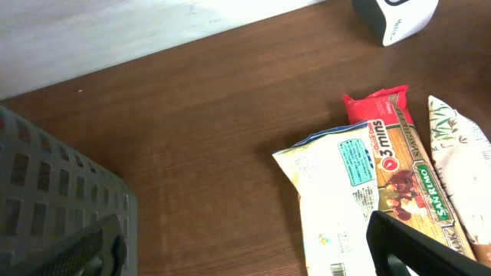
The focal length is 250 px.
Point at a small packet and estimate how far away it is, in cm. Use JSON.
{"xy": [326, 164], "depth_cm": 32.6}
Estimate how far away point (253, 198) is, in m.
0.366
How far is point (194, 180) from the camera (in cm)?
39.1
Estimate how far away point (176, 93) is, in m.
0.461
